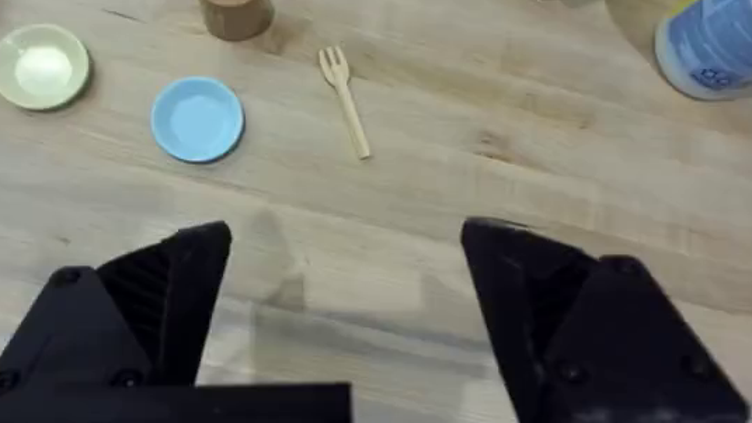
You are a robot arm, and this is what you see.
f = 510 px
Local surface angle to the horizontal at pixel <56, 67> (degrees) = 1
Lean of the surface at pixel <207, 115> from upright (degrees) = 88
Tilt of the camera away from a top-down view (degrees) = 16
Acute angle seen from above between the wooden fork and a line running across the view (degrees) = 67
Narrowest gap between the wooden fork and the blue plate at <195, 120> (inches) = 3.3
